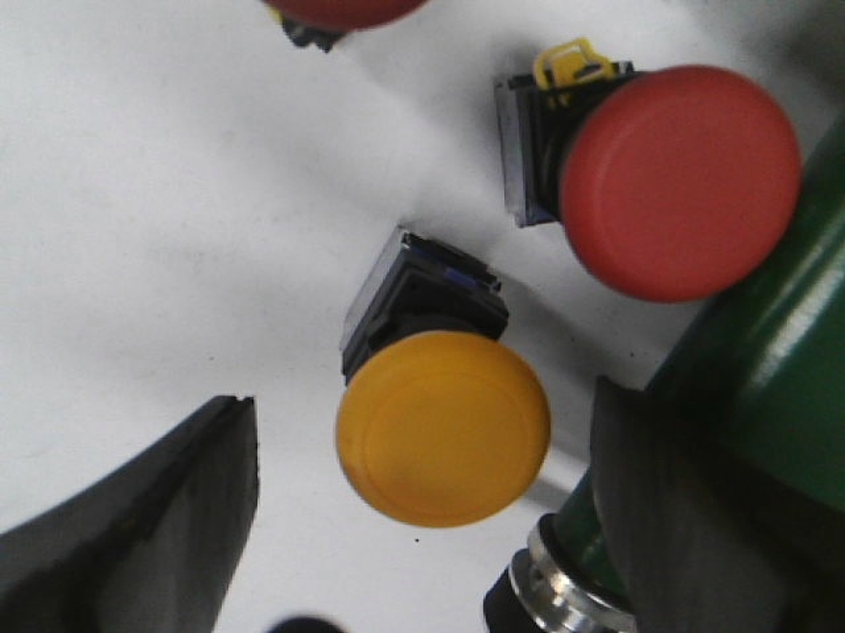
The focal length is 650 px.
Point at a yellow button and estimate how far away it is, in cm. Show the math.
Location: (444, 414)
Edge pixels: (338, 422), (548, 436)
Apparent span = sqrt((548 - 338)**2 + (436 - 422)**2) = 210 px
True span ~ 3.7 cm
Depth = focal length * true span / apparent span = 650 * 3.7 / 210 = 11.5 cm
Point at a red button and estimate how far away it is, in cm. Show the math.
Location: (681, 170)
Edge pixels: (560, 183), (799, 183)
Apparent span = 799 - 560 = 239 px
True span ~ 3.8 cm
Depth = focal length * true span / apparent span = 650 * 3.8 / 239 = 10.3 cm
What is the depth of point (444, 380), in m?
0.109
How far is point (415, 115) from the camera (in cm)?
17.0
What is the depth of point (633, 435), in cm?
10.6
